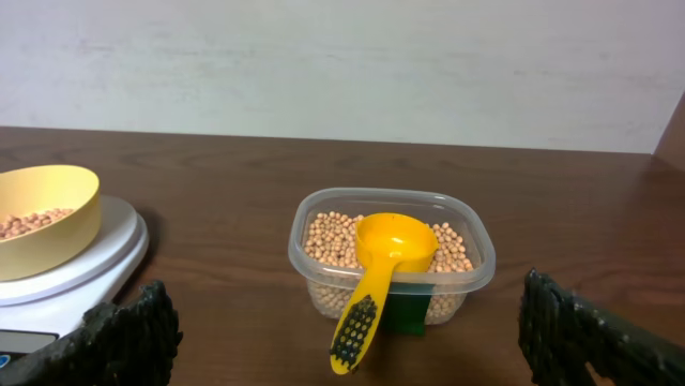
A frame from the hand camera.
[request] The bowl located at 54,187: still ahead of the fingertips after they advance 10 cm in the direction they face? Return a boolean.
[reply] True
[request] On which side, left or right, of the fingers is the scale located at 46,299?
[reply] Left
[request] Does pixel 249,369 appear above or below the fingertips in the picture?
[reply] Below
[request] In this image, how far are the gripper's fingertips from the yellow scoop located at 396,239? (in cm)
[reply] 19.9 cm
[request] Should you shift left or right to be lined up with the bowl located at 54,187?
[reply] Left
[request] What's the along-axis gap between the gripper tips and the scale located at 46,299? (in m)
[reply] 0.137 m
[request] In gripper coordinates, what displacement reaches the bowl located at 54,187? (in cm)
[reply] 27.4 cm to the left, 6.1 cm down, 22.6 cm forward
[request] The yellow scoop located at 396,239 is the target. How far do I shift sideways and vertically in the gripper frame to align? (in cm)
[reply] 4.6 cm to the right, 8.5 cm down
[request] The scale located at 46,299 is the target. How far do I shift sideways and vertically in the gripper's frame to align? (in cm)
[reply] 23.1 cm to the left, 11.8 cm down
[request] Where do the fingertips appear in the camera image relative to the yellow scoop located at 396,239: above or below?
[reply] Below
